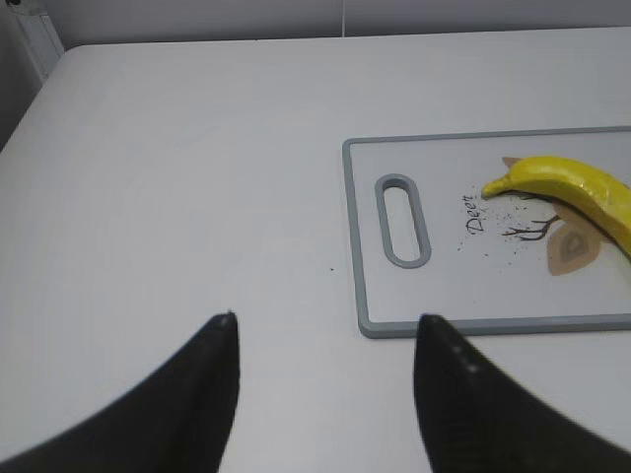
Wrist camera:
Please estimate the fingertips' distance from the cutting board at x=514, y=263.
328 millimeters

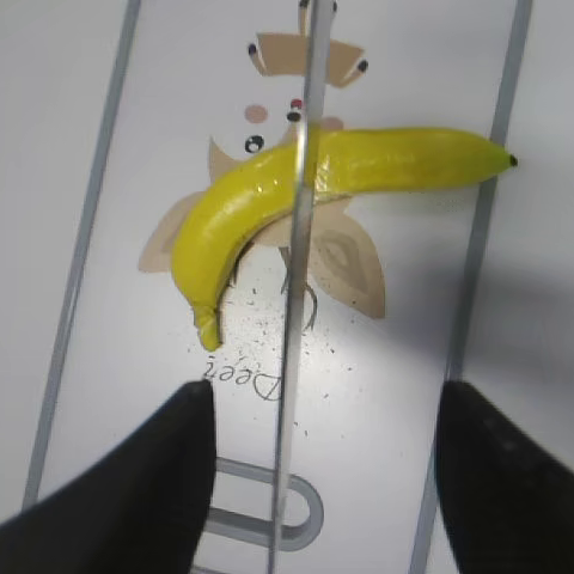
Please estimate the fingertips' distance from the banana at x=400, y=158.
188 millimeters

